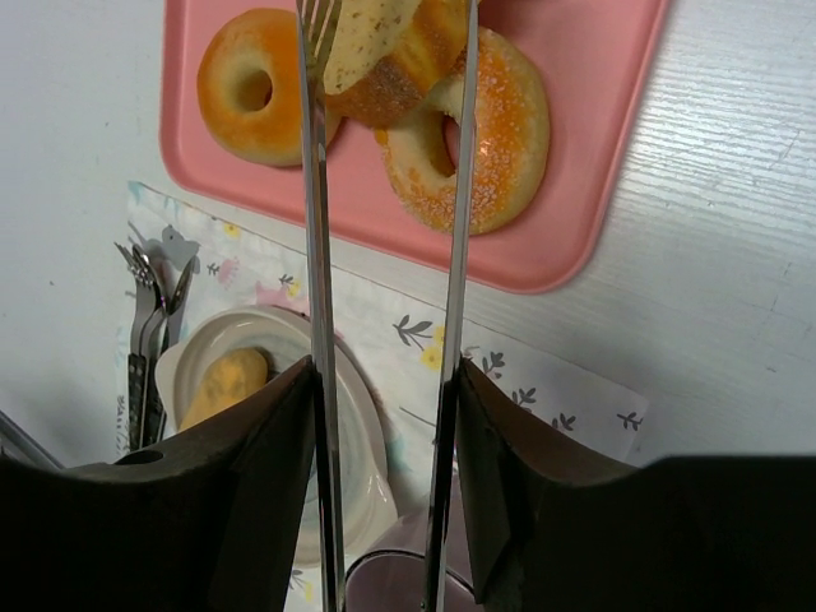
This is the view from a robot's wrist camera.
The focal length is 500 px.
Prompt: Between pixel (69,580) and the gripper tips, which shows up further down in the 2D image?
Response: pixel (69,580)

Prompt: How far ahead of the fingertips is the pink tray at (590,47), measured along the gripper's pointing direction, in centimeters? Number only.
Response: 15

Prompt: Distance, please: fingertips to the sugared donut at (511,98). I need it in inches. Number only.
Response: 5

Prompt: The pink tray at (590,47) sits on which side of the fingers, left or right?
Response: right

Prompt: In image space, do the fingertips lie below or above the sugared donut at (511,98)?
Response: below

